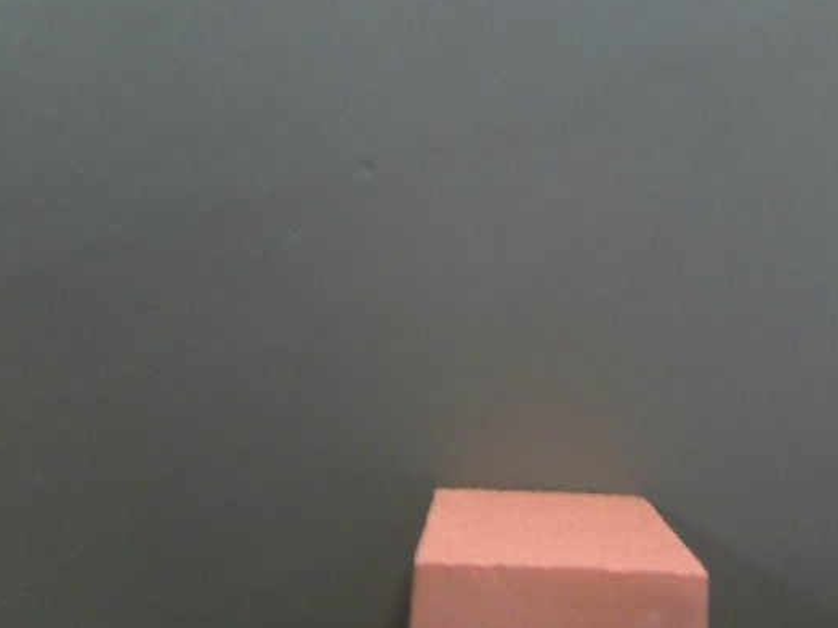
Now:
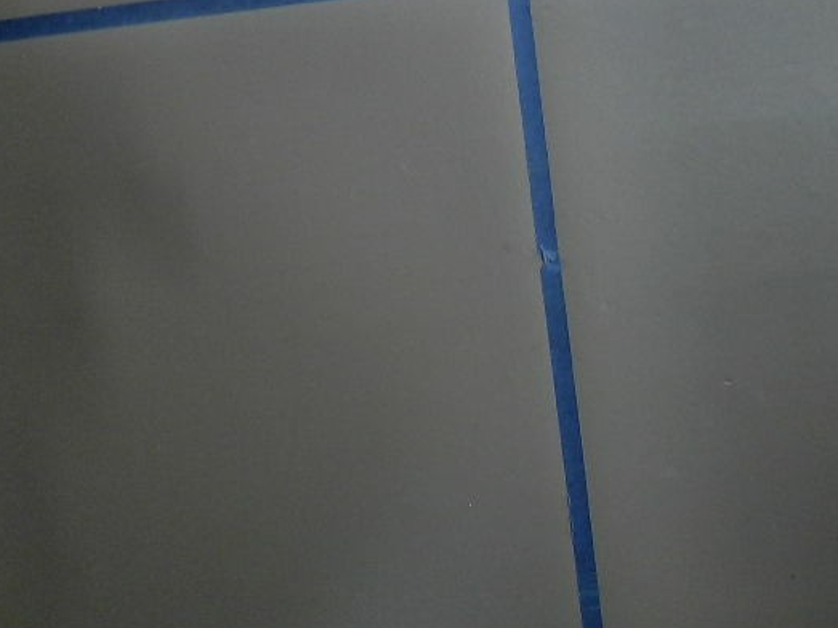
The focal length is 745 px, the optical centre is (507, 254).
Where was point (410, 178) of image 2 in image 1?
out of view
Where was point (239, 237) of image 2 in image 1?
out of view
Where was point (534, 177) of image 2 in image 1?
out of view
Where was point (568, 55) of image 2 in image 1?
out of view
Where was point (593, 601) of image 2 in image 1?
out of view
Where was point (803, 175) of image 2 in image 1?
[37, 105]
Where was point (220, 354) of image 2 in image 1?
out of view
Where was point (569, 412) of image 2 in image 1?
out of view
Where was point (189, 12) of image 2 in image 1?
out of view
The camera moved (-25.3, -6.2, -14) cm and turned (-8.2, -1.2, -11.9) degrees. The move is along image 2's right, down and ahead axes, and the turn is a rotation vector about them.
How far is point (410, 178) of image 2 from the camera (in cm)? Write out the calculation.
Same point in image 1: out of view, so can't triangulate
Depth by eye ≈ 34.5 cm
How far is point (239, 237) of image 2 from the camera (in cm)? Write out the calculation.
Same point in image 1: out of view, so can't triangulate
Depth by eye ≈ 34.7 cm
